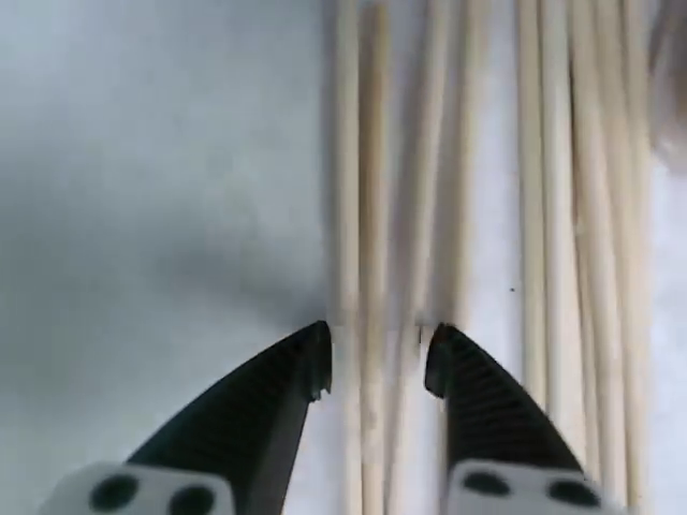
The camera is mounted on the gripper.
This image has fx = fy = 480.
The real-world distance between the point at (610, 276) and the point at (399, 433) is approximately 0.072 m.
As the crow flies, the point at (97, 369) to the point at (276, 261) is 0.058 m.
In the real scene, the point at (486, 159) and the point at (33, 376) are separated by 0.135 m, point to point.
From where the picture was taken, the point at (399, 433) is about 0.136 m away.
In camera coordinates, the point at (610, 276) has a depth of 0.131 m.
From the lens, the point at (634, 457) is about 0.140 m away.
